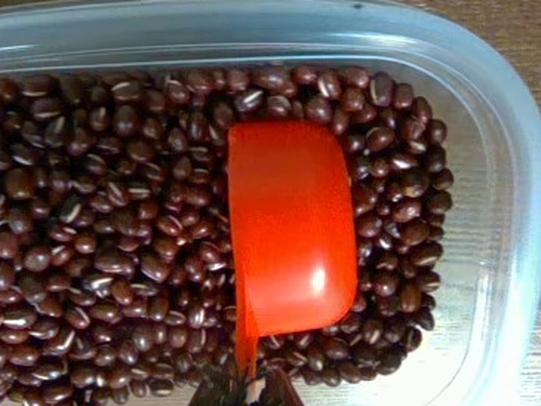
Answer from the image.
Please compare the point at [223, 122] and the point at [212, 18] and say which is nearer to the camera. The point at [212, 18]
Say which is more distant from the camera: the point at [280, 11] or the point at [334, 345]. The point at [334, 345]
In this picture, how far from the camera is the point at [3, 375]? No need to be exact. 126mm
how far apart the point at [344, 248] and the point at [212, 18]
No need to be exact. 60mm
